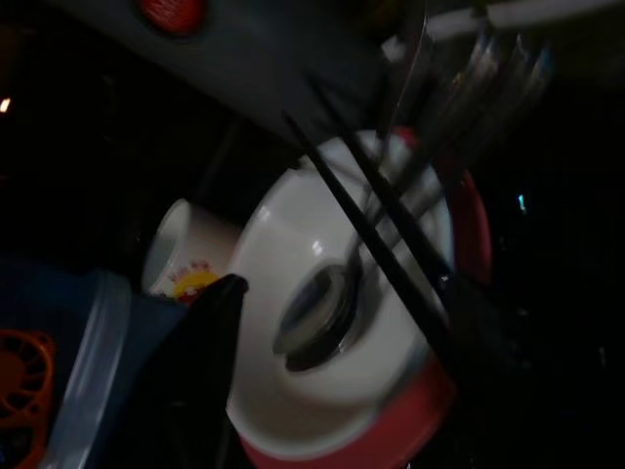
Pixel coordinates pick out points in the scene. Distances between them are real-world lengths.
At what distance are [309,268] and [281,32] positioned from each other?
0.514 feet

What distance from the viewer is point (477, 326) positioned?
3.36 inches

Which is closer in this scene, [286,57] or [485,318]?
[485,318]

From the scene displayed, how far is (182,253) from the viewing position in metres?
0.311

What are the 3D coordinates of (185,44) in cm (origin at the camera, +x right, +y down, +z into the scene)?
(-8.5, -12.1, 25.7)

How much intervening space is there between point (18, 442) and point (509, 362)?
249 millimetres

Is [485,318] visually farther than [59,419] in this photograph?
No

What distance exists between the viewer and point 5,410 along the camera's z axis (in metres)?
0.204

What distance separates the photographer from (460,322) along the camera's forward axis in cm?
9.2

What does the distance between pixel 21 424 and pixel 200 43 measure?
0.243 m

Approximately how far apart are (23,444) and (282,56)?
10.79 inches

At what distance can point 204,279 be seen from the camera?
1.030 ft

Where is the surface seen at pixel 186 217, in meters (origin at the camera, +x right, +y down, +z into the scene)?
(-0.112, -0.012, 0.343)

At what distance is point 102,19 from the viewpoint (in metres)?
0.248

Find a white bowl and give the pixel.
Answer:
(381, 342)

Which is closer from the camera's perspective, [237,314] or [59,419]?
[237,314]

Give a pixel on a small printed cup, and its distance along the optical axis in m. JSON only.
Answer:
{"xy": [181, 259], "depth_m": 0.310}

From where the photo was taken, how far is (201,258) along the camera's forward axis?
314 mm

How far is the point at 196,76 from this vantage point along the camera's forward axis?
27.5 centimetres
